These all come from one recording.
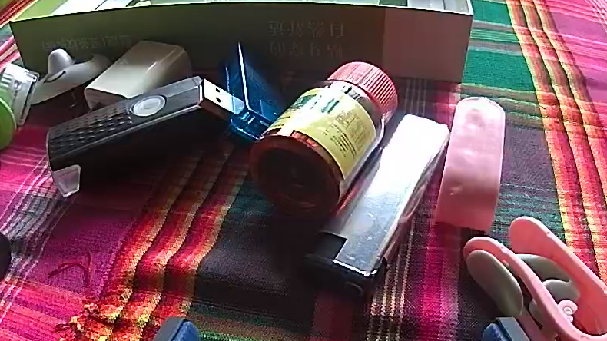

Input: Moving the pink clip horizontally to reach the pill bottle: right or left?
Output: left
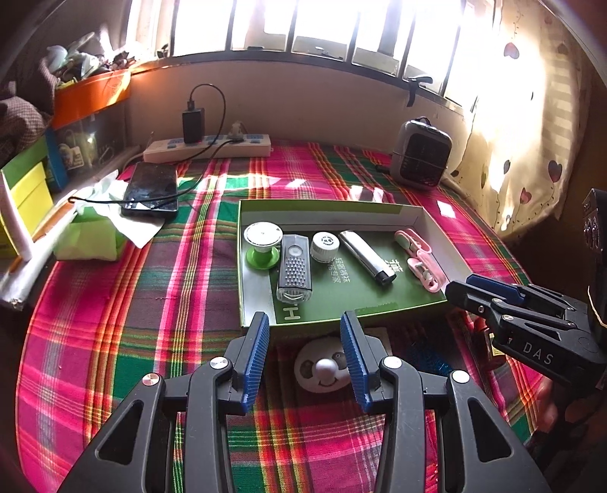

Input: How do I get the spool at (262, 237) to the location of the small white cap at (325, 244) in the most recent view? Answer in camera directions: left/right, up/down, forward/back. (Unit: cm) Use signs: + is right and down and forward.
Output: (5.8, 0.5, 2.7)
